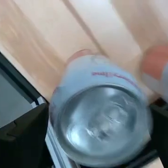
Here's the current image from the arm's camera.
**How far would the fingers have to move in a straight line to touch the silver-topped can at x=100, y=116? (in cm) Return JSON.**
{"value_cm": 2.1}

